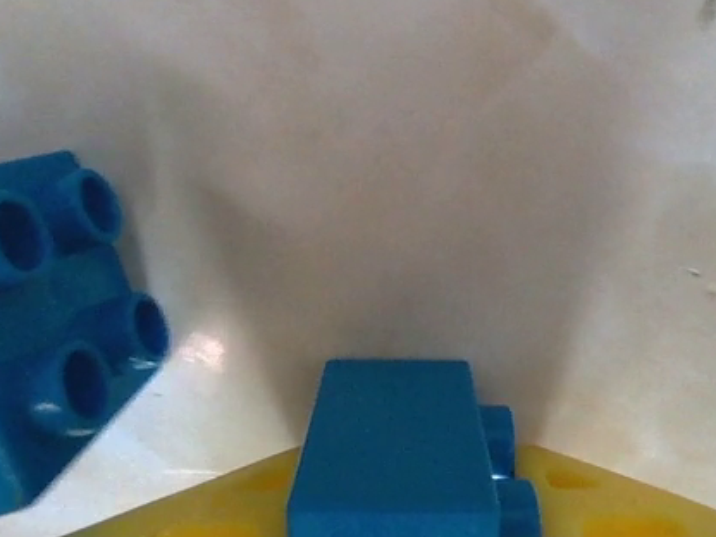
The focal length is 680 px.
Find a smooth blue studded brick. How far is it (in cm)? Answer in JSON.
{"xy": [386, 494], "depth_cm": 6.2}
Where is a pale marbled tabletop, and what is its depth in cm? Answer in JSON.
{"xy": [579, 64], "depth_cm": 8.2}
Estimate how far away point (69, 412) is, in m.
0.067
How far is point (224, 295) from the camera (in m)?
0.090
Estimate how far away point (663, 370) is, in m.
0.090
